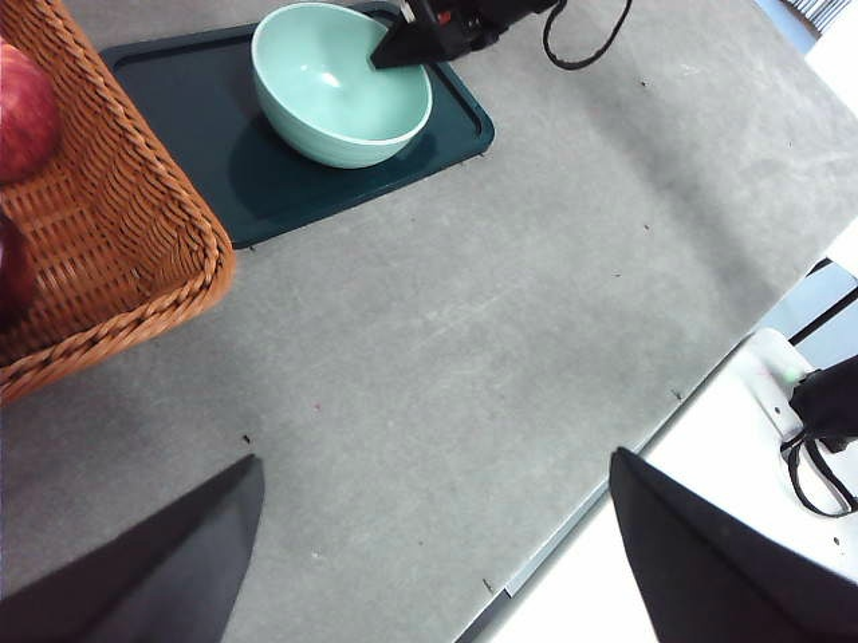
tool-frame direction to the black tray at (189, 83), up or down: Up
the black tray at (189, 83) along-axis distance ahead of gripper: 34.3 centimeters
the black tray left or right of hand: Left
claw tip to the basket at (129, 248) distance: 28.1 centimeters
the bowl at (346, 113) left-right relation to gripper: Left
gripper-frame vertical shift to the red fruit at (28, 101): Up 6.8 centimeters
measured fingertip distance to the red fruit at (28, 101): 29.3 centimeters
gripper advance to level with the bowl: 37.7 centimeters
